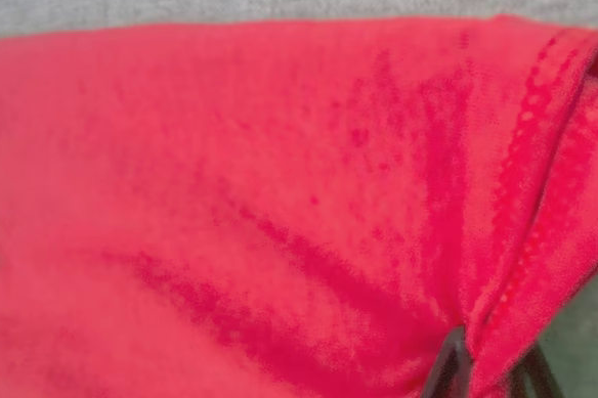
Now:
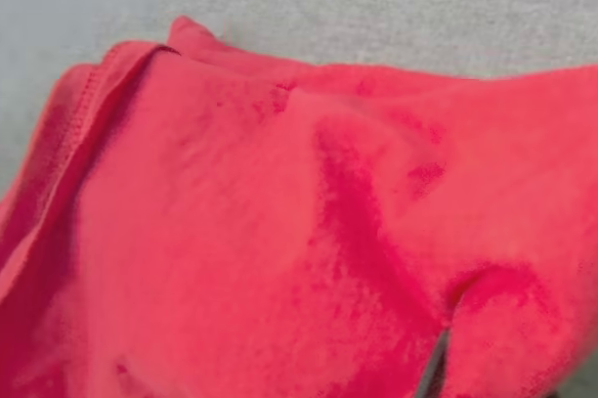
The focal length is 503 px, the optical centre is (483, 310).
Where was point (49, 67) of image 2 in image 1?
out of view
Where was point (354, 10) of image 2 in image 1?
out of view
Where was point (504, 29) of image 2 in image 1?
out of view
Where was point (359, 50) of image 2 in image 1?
out of view
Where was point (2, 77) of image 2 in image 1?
out of view
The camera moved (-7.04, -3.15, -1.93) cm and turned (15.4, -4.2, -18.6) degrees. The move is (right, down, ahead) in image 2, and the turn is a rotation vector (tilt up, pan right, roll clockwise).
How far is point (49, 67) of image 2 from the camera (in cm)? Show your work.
In image 1: out of view, so can't triangulate
Depth by eye: about 25.4 cm
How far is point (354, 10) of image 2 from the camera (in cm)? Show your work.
In image 1: out of view, so can't triangulate
Depth by eye: about 18.7 cm
